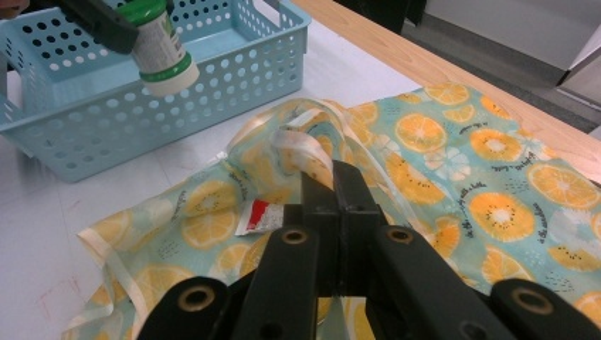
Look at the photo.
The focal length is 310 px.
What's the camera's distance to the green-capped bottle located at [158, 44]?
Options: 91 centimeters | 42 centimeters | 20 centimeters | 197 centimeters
20 centimeters
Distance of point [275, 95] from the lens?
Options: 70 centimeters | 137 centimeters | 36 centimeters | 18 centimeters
36 centimeters
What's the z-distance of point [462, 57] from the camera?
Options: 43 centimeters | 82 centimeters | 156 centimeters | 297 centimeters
156 centimeters
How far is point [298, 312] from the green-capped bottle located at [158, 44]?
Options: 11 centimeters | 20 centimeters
20 centimeters
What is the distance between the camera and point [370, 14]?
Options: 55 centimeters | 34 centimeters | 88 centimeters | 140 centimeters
140 centimeters
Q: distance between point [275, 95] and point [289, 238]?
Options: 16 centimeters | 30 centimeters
30 centimeters
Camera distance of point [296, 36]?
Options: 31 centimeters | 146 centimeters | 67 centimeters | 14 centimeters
31 centimeters
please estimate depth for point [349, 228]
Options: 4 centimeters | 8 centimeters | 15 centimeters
8 centimeters
